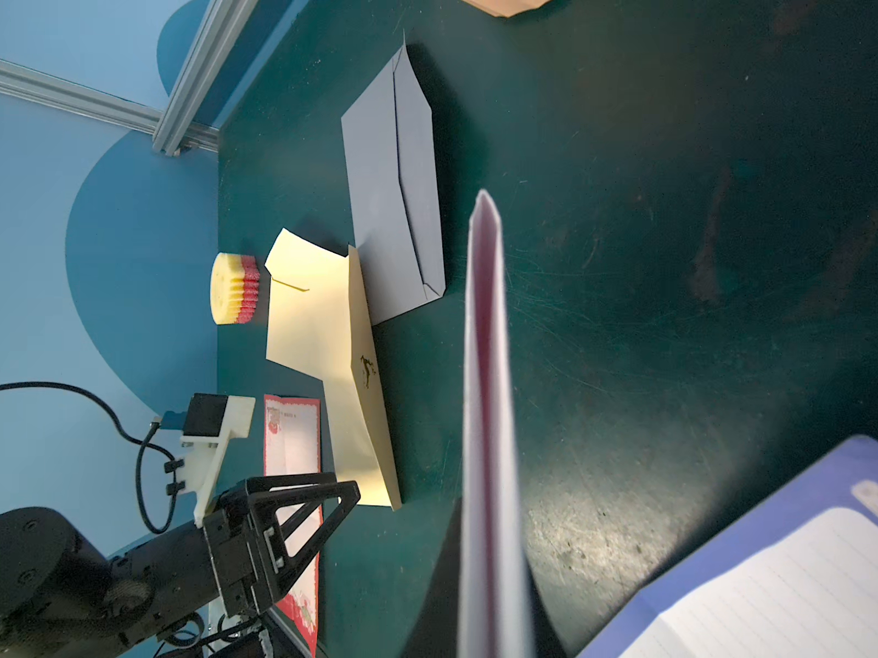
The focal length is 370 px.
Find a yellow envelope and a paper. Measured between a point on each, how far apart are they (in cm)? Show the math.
Yellow envelope: pixel (321, 341), depth ~ 41.1 cm
Paper: pixel (387, 126), depth ~ 33.5 cm
Difference across the image ~ 20.7 cm
Depth difference = 41.1 - 33.5 = 7.6 cm
Straight-line distance = sqrt(difference across the image**2 + depth difference**2) = sqrt(20.7**2 + 7.6**2) = 22.1 cm
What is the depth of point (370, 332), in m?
0.347
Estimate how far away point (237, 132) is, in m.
0.644
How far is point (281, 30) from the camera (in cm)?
51.6
